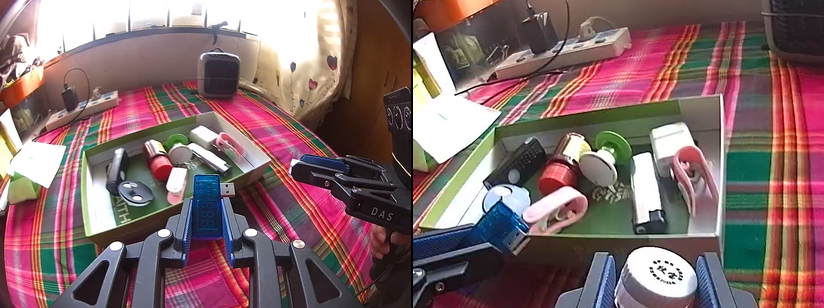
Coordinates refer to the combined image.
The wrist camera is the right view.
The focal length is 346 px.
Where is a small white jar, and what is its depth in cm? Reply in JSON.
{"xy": [656, 286], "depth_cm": 10.8}
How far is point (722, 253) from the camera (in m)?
0.19
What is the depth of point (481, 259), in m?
0.15
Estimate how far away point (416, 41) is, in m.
0.60
